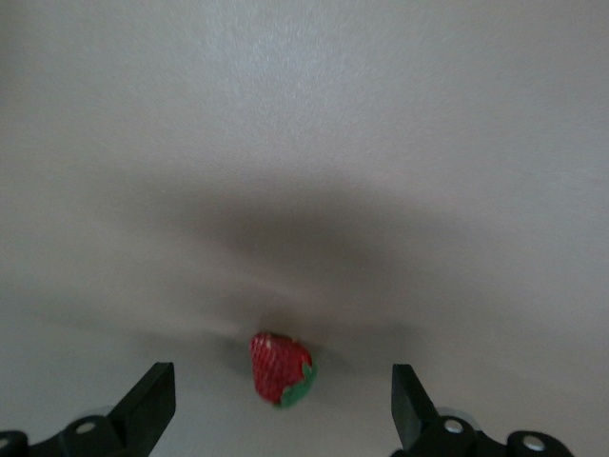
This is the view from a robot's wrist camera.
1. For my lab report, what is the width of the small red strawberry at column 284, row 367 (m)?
Around 0.030 metres, I'd say.
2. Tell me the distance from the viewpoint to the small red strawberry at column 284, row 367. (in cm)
The depth is 17.8 centimetres.
